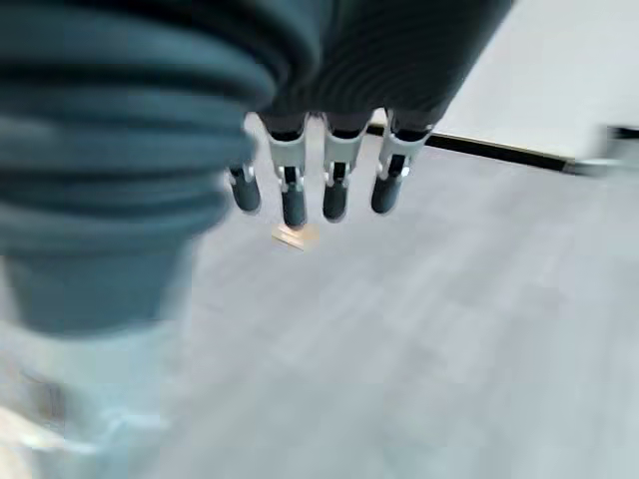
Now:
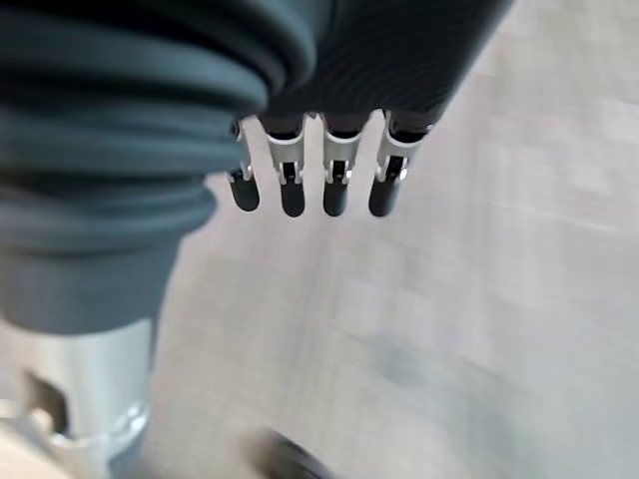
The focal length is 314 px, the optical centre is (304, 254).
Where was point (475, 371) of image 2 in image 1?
out of view
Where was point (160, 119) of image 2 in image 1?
on the gripper
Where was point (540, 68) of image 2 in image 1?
out of view
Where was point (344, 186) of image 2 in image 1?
on the gripper
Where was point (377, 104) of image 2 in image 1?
on the gripper
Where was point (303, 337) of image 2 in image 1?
out of view
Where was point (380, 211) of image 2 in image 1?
on the gripper
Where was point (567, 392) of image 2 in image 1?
out of view
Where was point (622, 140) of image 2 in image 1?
out of view
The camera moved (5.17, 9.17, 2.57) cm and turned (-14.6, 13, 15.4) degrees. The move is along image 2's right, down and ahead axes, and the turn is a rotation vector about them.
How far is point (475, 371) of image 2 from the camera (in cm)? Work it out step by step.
In image 1: out of view, so can't triangulate
Depth by eye ≈ 46.1 cm
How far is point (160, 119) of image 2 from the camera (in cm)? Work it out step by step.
In image 1: it moves with the camera, so can't triangulate
Depth by eye ≈ 5.6 cm
